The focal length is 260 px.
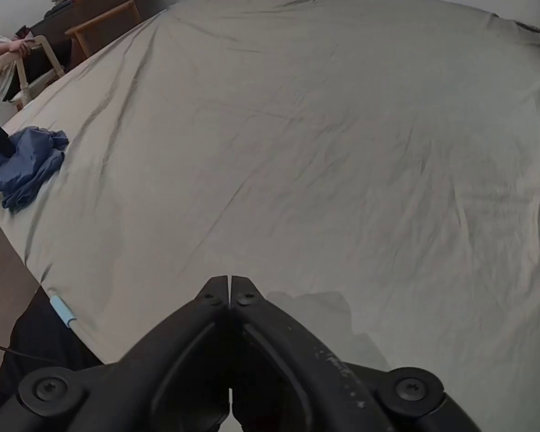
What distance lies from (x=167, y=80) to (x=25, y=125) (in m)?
0.494

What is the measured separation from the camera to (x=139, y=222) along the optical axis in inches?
11.75

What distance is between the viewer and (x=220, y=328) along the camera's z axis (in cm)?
8.6

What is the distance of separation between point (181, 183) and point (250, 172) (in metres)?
0.092

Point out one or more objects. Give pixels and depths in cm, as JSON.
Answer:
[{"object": "shirt", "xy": [31, 161], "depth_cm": 32.8}]

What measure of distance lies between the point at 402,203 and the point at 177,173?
0.286 m

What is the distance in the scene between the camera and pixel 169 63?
1.786ft

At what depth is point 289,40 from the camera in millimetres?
532

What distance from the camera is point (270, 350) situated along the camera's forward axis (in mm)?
73

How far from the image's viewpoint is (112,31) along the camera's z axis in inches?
38.62

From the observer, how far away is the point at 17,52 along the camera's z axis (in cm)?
70.0

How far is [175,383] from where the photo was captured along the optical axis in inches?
2.33

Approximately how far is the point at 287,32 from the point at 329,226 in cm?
56.5

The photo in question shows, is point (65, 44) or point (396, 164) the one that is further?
point (65, 44)

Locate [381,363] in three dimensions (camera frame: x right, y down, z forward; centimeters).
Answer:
(10.0, 13.2, 19.9)

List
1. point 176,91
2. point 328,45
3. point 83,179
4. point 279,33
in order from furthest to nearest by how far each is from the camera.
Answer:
1. point 279,33
2. point 328,45
3. point 176,91
4. point 83,179

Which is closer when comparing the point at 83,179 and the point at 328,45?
the point at 83,179

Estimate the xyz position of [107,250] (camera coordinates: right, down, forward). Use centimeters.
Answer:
(-19.7, 5.1, 28.1)
